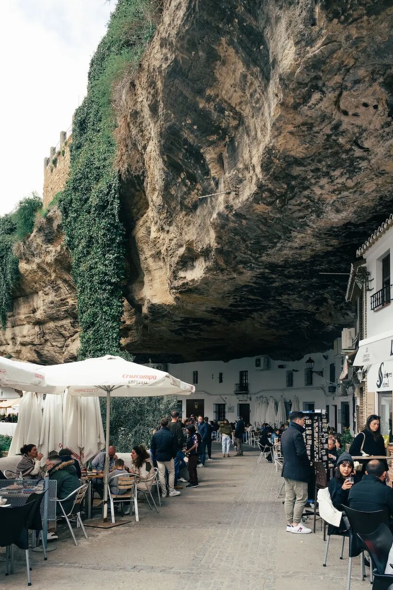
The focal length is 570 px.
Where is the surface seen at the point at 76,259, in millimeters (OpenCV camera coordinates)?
(-4407, -1312, 20877)

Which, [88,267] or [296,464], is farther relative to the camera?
[88,267]

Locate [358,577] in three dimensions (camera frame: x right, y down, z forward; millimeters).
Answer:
(1783, 3106, 6242)

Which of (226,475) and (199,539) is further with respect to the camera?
(226,475)

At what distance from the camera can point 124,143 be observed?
17756 mm

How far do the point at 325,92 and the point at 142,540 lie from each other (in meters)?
7.12

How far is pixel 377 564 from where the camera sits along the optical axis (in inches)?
204

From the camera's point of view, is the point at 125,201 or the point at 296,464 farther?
the point at 125,201

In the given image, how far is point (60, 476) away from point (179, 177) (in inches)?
342

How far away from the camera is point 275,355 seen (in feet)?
93.8

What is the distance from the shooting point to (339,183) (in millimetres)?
10669

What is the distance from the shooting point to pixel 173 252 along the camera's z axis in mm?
16682

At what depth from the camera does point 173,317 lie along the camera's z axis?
70.1ft

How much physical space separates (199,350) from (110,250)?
37.5ft

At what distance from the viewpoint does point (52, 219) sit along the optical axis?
22.9m

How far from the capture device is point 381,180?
10.3 meters

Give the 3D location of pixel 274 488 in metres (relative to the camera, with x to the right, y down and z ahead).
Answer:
(1.81, 4.49, 13.17)

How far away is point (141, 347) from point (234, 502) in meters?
16.3

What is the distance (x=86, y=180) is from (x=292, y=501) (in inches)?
569

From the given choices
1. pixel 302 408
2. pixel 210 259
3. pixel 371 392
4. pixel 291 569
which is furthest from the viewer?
pixel 302 408

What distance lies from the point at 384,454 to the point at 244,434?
21.5 meters

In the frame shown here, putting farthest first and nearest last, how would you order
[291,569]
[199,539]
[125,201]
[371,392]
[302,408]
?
[302,408] → [125,201] → [371,392] → [199,539] → [291,569]

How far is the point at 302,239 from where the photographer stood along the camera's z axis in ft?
43.6
